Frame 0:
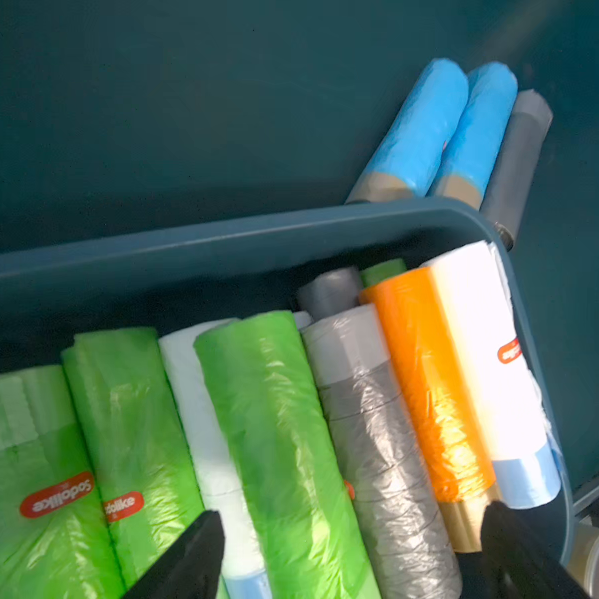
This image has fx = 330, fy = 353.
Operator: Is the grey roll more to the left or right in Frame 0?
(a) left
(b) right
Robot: (b) right
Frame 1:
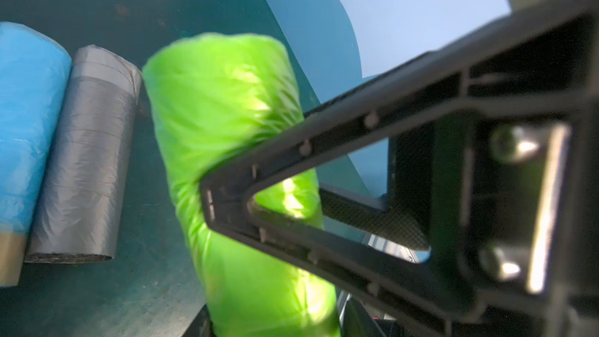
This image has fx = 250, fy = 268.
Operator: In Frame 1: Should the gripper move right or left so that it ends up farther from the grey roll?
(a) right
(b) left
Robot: (a) right
